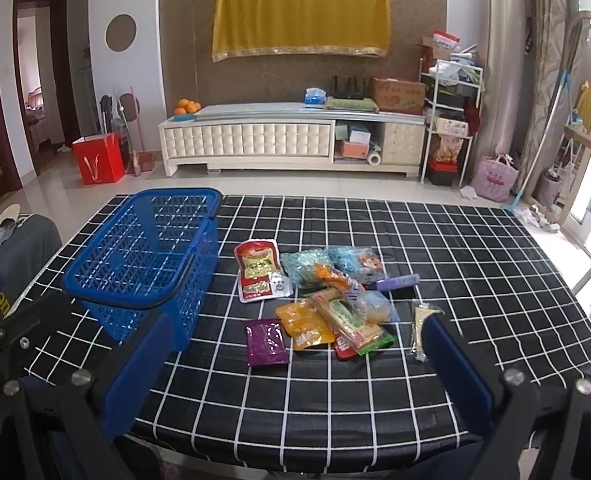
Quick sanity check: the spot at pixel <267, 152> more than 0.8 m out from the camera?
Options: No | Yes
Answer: Yes
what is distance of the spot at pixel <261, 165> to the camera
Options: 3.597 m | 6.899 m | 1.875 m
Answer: 1.875 m
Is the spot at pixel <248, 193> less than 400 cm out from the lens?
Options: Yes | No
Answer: Yes
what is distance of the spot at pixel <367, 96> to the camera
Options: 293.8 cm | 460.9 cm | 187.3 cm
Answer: 187.3 cm
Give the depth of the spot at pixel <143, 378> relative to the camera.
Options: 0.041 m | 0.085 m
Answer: 0.085 m
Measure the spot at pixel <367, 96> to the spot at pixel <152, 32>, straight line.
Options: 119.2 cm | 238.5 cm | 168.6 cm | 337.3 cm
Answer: 168.6 cm
